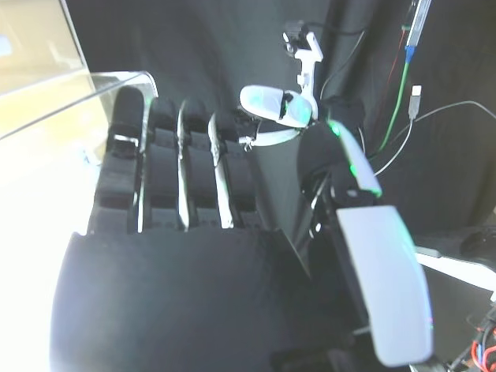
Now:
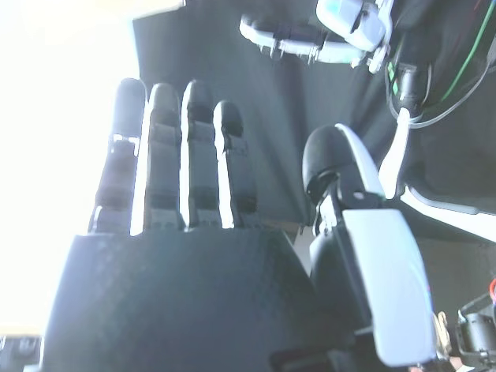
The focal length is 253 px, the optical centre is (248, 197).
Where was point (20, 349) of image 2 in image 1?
out of view
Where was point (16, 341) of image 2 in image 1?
out of view
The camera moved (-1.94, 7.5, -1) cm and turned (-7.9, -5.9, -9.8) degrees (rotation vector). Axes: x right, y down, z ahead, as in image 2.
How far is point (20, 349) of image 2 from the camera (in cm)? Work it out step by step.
Match in image 1: out of view, so can't triangulate
Depth ~ 29.3 cm
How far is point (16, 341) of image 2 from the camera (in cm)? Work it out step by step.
Match in image 1: out of view, so can't triangulate
Depth ~ 29.6 cm
